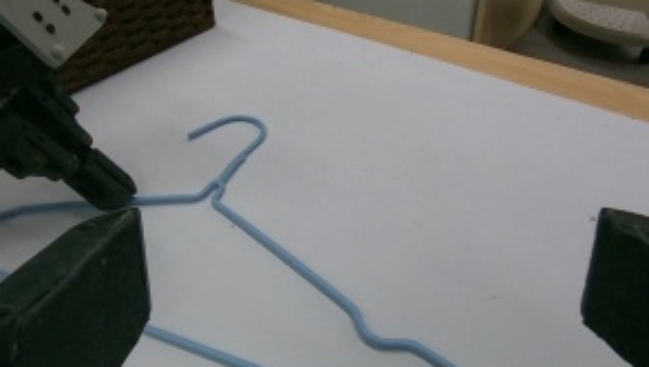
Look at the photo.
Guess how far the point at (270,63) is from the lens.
47.3 centimeters.
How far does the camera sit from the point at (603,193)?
31.3 centimeters.
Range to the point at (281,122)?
39.2 centimeters.
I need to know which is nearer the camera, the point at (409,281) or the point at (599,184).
The point at (409,281).
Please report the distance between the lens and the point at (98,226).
8.0 centimeters.
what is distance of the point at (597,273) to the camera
9.0 centimeters.
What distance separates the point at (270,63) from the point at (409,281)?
28.7 centimeters.
